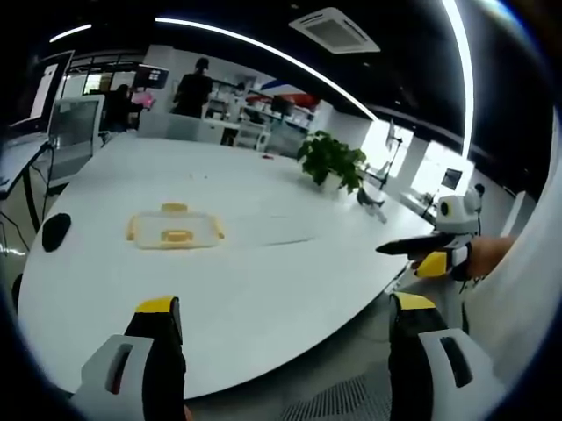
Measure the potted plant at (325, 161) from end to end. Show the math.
Real span ~ 33.9 cm
Edges: (299, 148), (361, 180)
Span in pixels = sqrt((361 - 299)**2 + (180 - 148)**2) = 70 px
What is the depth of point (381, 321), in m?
0.288
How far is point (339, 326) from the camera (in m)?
0.263
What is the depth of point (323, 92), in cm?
504.3
